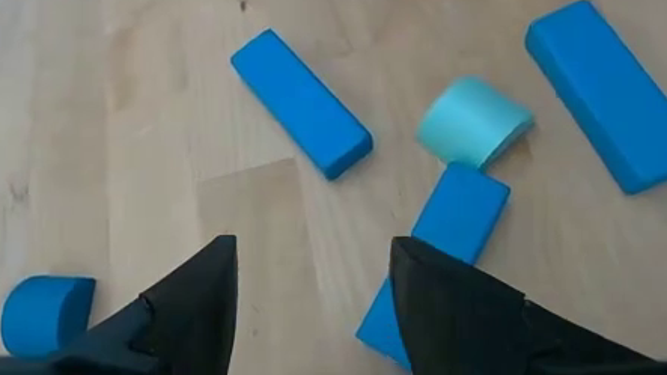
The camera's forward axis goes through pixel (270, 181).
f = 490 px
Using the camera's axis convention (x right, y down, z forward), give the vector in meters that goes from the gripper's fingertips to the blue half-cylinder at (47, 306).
(-0.104, 0.034, 0.095)
